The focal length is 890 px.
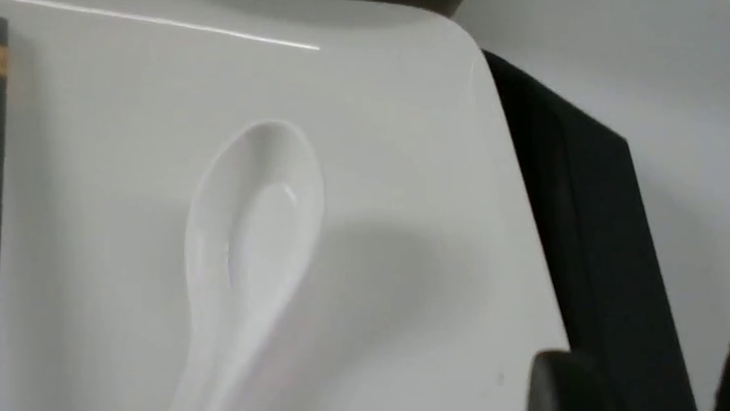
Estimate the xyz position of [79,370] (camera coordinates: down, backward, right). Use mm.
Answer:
(45, -245, -78)

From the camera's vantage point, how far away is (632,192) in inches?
12.88

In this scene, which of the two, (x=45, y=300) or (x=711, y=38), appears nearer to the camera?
(x=45, y=300)

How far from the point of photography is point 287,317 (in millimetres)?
278

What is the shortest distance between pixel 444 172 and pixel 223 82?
0.304 feet

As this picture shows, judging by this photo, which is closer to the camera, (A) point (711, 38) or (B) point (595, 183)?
(B) point (595, 183)

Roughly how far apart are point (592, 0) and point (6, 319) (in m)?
0.365

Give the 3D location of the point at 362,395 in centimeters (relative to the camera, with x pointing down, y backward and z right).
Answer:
(5.6, -26.4, -0.1)

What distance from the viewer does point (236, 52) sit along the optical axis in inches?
14.21

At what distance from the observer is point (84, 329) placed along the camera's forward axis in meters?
0.255

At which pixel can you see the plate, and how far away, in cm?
(375, 136), 35.0 cm

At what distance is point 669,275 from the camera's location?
351 mm

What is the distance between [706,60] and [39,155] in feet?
1.145

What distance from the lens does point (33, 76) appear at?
12.63 inches

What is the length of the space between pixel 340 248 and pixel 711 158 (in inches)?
8.04

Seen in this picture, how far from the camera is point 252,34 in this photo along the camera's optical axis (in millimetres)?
370

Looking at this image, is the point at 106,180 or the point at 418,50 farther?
the point at 418,50

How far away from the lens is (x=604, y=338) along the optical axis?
27.6cm
